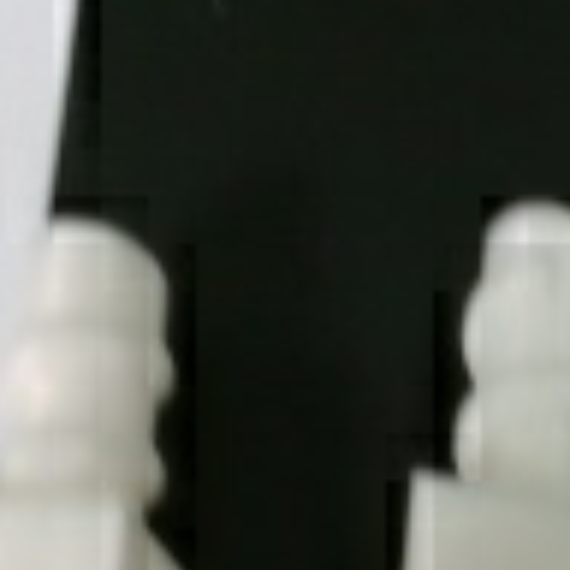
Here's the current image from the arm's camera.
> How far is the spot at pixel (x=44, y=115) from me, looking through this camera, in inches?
7.0 inches
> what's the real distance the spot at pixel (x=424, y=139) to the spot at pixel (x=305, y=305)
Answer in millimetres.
25 millimetres
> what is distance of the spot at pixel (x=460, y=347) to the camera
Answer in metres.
0.147 metres
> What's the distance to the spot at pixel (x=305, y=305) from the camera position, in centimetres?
15.5 centimetres
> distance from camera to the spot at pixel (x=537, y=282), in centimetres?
12.0 centimetres
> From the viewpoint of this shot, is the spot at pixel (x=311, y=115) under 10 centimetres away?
no
